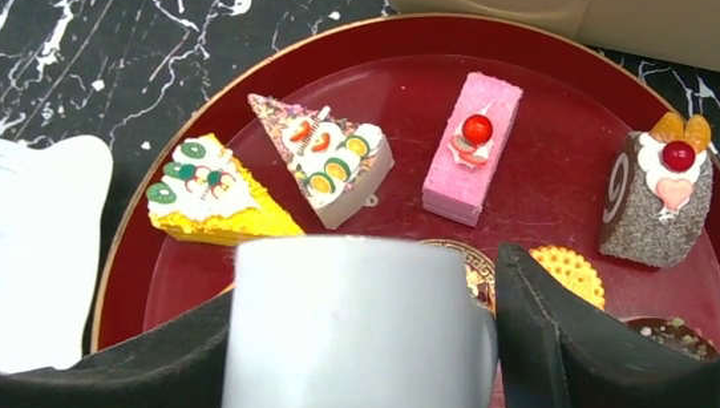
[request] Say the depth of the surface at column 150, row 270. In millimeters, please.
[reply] 293 mm
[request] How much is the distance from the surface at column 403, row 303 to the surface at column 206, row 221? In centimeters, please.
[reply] 19.2 cm
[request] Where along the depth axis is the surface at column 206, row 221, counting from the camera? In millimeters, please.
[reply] 266 mm
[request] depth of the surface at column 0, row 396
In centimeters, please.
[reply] 4.5 cm
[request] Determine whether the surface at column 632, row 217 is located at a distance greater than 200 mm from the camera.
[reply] Yes
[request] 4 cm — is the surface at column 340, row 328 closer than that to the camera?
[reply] No
